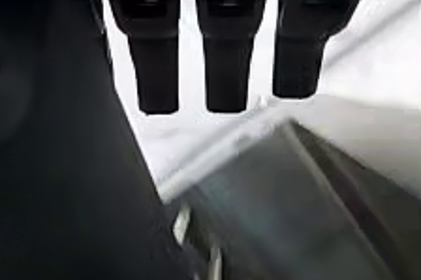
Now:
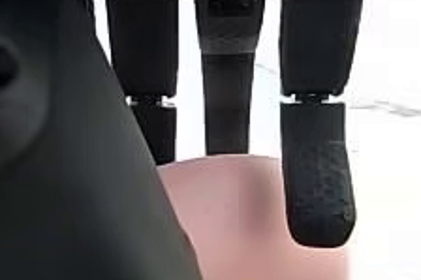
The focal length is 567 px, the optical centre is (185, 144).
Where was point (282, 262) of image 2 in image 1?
out of view
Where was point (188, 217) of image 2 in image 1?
out of view
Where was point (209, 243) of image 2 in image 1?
out of view
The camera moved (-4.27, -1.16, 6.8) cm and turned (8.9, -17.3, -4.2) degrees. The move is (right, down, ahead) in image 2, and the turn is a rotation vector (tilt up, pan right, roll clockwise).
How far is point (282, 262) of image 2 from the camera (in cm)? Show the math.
Same point in image 1: out of view, so can't triangulate
Depth by eye ≈ 14.1 cm
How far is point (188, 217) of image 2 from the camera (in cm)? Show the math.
Same point in image 1: out of view, so can't triangulate
Depth by eye ≈ 12.9 cm
